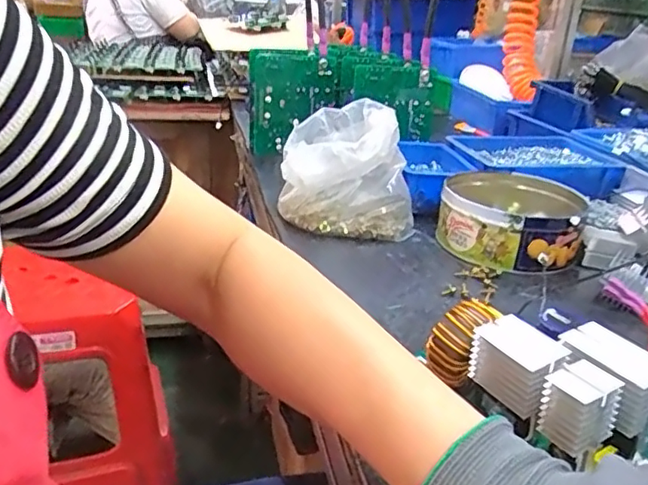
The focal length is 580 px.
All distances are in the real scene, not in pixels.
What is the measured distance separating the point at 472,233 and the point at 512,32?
75.0cm

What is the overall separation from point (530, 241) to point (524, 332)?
25.1cm

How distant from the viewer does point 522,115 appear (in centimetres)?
101.0

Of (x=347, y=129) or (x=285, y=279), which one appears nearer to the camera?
(x=285, y=279)

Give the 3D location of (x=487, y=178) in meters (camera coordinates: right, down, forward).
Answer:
(0.193, -0.075, 0.686)

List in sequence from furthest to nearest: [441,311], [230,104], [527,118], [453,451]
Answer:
[230,104] → [527,118] → [441,311] → [453,451]

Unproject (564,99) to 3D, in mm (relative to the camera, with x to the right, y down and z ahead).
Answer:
(380, -226, 919)

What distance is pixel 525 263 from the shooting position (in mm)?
570

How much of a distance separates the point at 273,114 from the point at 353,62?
0.503 ft

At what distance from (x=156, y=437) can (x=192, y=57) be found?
990 millimetres

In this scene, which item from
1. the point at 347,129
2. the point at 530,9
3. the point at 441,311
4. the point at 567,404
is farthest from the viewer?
the point at 530,9

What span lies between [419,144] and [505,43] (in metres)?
0.492

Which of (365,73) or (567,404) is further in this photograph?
(365,73)

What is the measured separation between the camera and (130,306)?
3.477ft

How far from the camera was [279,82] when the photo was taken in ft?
2.914

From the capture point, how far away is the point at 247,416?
147.2 centimetres

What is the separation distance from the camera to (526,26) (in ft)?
3.769

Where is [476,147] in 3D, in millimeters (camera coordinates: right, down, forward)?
(224, -139, 852)

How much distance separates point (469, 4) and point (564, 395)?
1374mm

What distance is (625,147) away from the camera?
2.433 feet

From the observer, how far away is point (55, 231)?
0.296 metres

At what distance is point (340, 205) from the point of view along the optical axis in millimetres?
645

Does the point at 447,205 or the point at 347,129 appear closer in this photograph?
the point at 447,205
